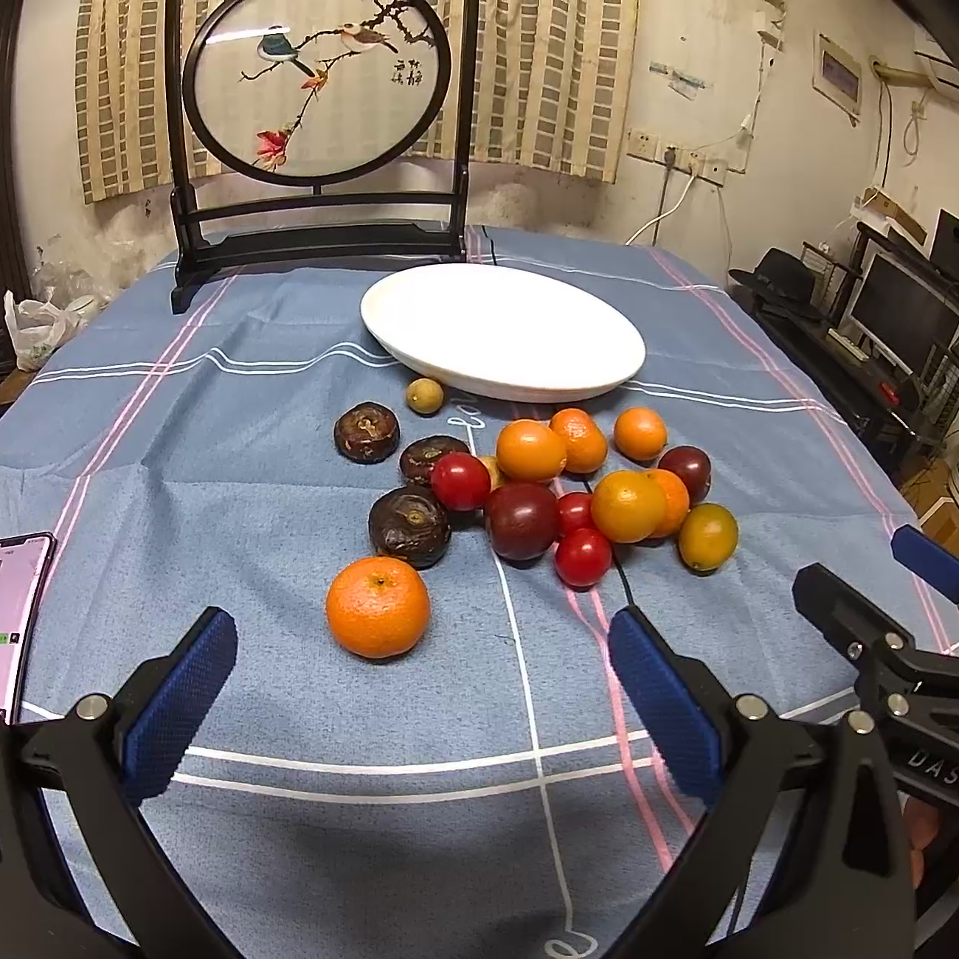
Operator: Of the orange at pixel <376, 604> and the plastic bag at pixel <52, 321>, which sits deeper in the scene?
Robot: The plastic bag, it's more distant.
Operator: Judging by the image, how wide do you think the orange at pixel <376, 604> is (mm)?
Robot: Maybe 44 millimetres.
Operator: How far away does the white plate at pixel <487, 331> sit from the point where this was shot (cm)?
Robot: I'd estimate 40.8 centimetres.
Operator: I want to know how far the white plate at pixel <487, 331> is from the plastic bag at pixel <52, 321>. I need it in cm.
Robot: approx 114.1 centimetres
